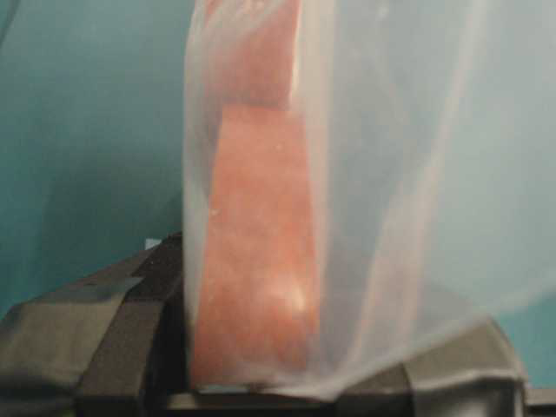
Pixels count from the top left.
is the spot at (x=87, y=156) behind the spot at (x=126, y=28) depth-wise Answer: No
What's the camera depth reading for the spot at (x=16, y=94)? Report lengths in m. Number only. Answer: 0.198
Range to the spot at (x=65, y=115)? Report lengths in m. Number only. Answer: 0.195
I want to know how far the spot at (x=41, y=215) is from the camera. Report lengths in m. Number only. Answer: 0.176
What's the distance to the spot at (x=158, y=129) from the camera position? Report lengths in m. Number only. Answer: 0.194
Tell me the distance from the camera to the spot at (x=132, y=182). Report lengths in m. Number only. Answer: 0.183
